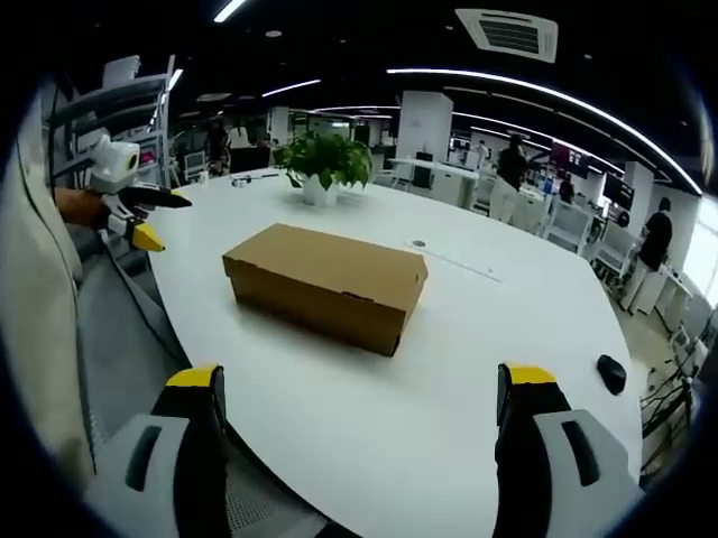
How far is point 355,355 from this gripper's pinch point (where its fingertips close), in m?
0.198

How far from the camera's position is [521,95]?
292.4 cm

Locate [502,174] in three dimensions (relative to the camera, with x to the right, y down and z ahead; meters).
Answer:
(1.630, -1.042, 2.229)

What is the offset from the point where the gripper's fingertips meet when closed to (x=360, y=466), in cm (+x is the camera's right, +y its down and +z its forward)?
(-1.1, 15.2, 4.9)

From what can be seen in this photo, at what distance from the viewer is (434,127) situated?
4.774m

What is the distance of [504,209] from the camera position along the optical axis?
92.87 inches

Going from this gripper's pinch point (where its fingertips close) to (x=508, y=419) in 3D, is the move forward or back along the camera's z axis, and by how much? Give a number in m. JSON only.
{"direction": "back", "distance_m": 0.069}

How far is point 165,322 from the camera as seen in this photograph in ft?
1.054

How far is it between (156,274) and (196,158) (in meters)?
4.577

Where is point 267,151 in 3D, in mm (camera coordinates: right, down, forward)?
(-1218, -1483, 2686)

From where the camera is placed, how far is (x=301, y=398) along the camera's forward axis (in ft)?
0.802

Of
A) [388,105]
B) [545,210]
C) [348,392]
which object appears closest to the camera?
[348,392]

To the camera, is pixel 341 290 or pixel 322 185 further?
pixel 322 185

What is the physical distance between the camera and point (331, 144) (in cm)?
72.2

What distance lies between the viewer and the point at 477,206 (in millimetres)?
2840

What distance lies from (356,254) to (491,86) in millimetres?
5212

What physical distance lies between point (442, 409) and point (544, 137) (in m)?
6.912

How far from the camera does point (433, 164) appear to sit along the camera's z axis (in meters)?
3.468

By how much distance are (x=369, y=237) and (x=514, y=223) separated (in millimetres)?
2625

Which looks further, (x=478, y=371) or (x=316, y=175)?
(x=316, y=175)

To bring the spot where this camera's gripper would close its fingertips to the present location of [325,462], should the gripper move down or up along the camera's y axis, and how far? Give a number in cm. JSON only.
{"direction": "down", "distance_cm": 14.8}

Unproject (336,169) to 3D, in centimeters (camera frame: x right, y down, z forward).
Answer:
(-8.6, -33.4, 78.3)

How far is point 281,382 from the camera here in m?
0.260

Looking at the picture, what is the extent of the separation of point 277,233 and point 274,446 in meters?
0.351

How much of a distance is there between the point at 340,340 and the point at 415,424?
6.42 inches

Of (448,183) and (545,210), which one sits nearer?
(545,210)

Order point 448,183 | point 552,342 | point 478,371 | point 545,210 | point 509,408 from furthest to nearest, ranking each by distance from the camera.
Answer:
point 448,183 → point 545,210 → point 552,342 → point 478,371 → point 509,408
